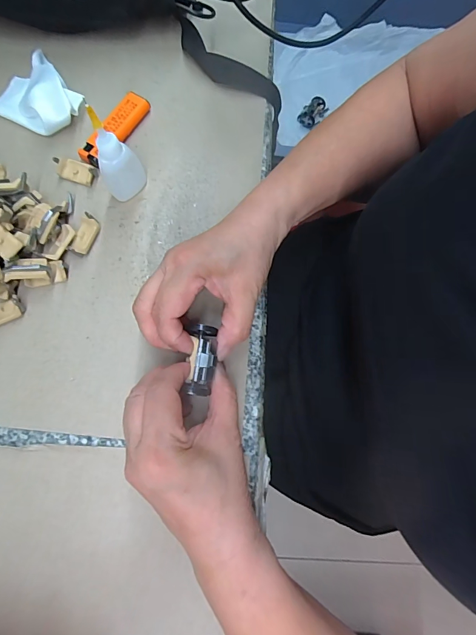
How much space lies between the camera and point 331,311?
1.012 ft

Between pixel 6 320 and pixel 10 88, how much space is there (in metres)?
0.23

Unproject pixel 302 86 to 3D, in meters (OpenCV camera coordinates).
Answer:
(0.122, -0.442, 0.655)

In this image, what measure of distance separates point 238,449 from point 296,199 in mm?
181

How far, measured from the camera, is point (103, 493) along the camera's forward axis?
26.7 cm

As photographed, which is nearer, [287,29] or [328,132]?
[328,132]

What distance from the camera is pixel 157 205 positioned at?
309 mm

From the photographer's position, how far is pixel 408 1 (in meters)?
0.62

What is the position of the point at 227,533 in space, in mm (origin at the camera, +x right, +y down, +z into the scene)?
(-7, 119, 216)

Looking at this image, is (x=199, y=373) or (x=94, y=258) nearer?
(x=199, y=373)

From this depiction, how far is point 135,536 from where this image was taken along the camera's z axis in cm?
26.6

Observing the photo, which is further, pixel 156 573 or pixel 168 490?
pixel 156 573

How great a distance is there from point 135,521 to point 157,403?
10.6 cm

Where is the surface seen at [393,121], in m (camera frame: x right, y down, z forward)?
(0.123, -0.156, 0.279)

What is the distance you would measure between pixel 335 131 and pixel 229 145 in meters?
0.10

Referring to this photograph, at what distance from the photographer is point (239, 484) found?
0.23 m

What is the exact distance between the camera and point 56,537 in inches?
10.27

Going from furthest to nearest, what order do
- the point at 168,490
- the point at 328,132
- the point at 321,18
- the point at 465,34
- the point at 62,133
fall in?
the point at 321,18 → the point at 62,133 → the point at 328,132 → the point at 465,34 → the point at 168,490

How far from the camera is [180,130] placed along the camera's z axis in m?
0.33

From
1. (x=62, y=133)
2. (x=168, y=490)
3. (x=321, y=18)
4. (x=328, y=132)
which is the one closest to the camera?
(x=168, y=490)

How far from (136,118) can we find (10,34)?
0.17 m

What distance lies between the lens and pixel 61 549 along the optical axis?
0.852ft

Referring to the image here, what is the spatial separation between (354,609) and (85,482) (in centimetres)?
90.9
